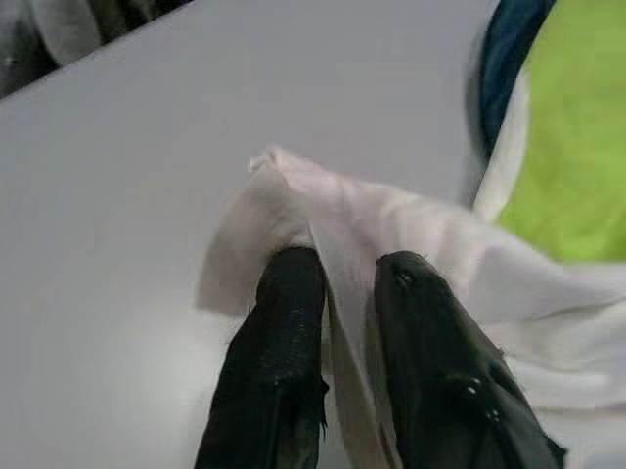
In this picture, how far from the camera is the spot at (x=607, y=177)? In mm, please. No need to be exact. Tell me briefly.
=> Depth: 166 millimetres.
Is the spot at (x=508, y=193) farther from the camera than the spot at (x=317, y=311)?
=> yep
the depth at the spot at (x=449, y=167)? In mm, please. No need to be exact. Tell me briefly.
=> Somewhere near 214 millimetres.
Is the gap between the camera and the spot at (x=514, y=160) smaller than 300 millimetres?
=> yep
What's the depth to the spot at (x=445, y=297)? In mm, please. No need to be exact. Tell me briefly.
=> Around 72 millimetres.
